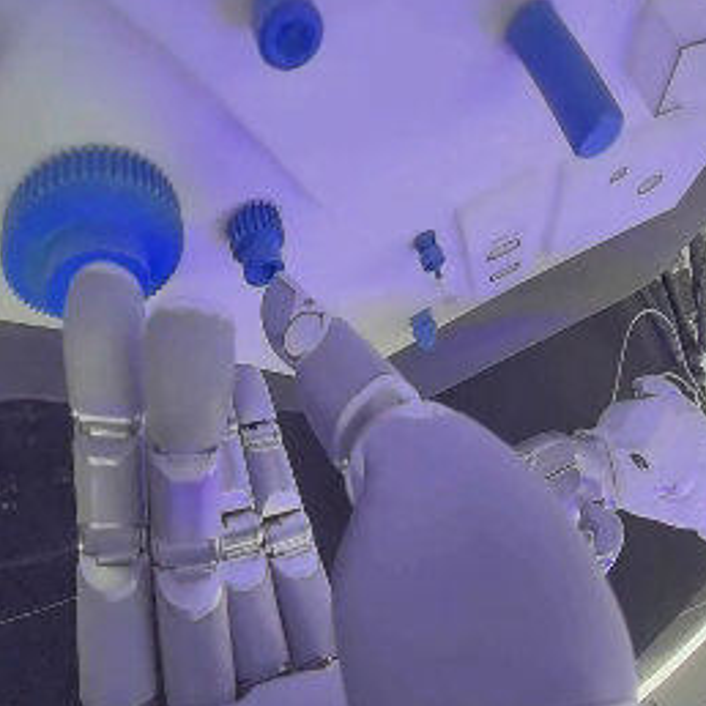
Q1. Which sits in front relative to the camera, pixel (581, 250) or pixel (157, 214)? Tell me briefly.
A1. Out of pixel (581, 250) and pixel (157, 214), closest to the camera is pixel (157, 214).

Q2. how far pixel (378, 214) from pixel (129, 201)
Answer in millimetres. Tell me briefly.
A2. The distance separating pixel (378, 214) and pixel (129, 201) is roughly 112 millimetres.

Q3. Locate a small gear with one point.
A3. (258, 233)

